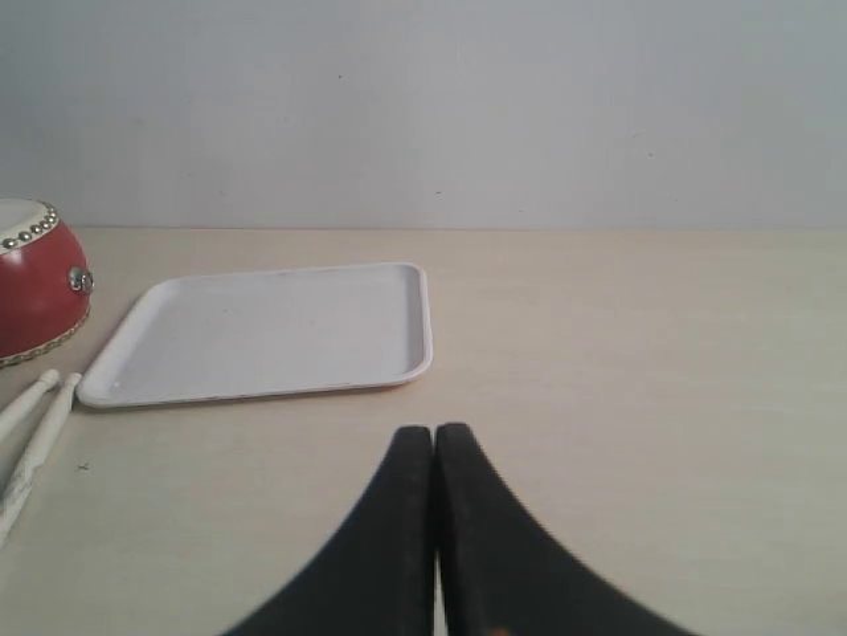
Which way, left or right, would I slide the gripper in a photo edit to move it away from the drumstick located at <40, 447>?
Right.

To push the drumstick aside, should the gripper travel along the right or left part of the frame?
Left.

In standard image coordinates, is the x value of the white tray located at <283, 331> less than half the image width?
Yes.

